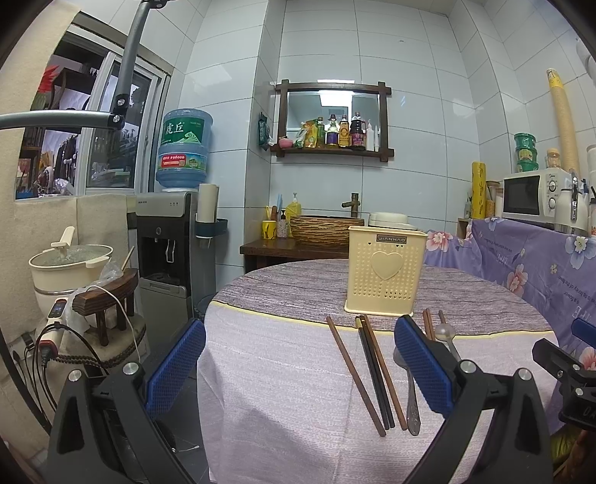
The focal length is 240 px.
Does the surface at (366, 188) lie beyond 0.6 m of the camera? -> yes
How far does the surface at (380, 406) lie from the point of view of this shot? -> 0.18 m
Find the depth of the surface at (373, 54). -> 1.25 m
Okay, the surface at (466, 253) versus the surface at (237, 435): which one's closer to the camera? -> the surface at (237, 435)
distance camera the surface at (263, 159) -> 1.35 m
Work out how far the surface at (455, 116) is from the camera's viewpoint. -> 1.22 m
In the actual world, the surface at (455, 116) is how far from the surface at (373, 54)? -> 0.74 m
